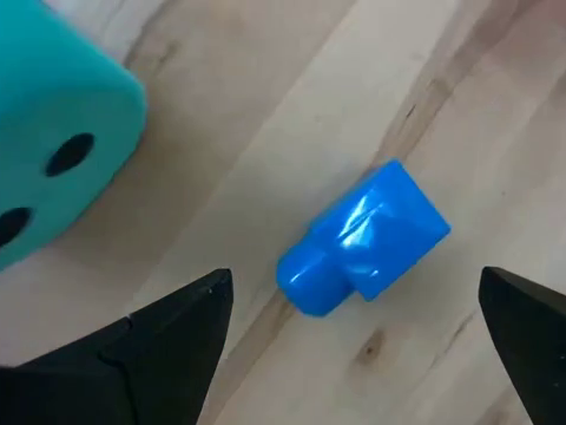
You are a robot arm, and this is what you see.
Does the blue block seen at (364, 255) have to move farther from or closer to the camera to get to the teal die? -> Closer.
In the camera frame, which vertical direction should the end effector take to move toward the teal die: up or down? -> Up.
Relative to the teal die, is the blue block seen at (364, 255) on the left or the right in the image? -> Right.
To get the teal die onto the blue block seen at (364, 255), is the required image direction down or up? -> Down.
